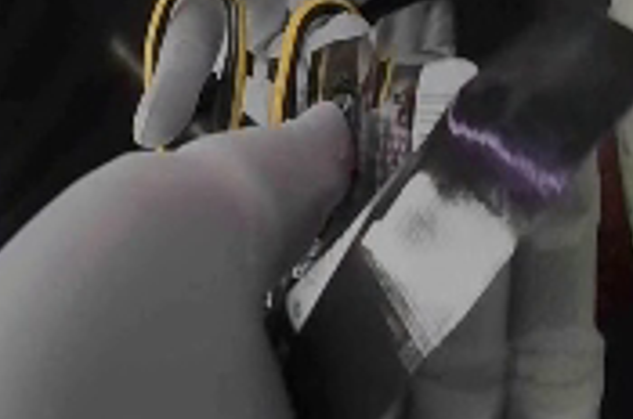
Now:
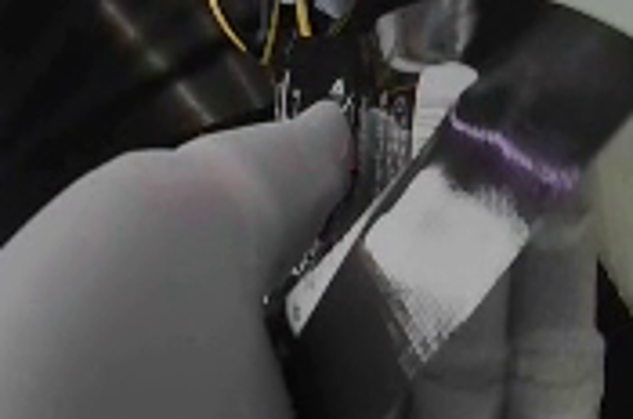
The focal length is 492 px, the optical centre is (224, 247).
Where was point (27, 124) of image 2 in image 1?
[39, 172]
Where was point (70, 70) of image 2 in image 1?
[82, 116]
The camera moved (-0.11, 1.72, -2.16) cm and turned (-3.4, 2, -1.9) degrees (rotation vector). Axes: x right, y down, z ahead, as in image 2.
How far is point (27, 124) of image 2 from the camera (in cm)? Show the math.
Same point in image 1: (39, 172)
Lens distortion: too large to triangulate
Estimated depth ≈ 150.7 cm
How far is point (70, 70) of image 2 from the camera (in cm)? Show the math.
Same point in image 1: (82, 116)
Lens distortion: too large to triangulate
Estimated depth ≈ 139.2 cm
